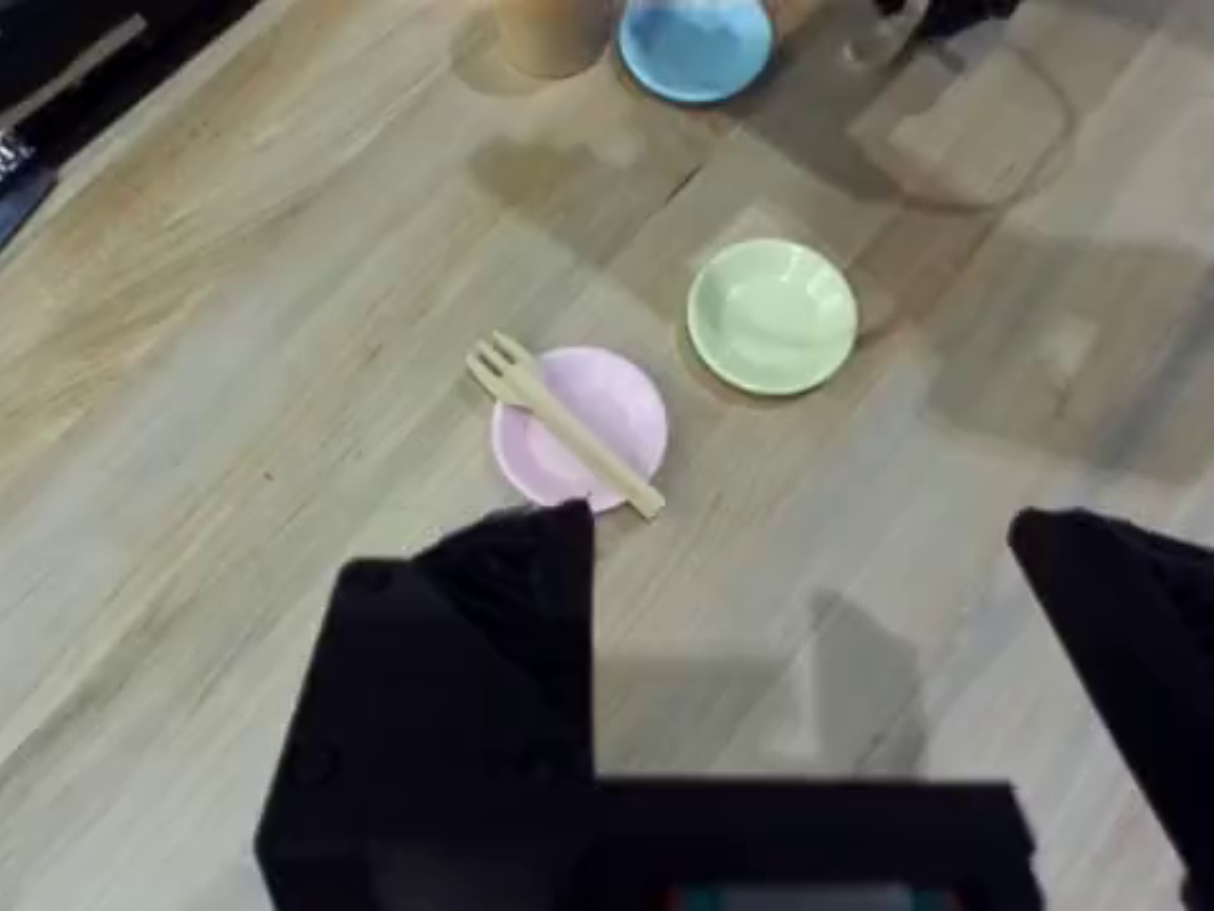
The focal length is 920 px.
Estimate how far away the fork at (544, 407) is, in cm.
42.5
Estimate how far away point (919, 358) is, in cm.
43.8
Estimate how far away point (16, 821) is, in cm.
37.3
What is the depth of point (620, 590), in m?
0.404
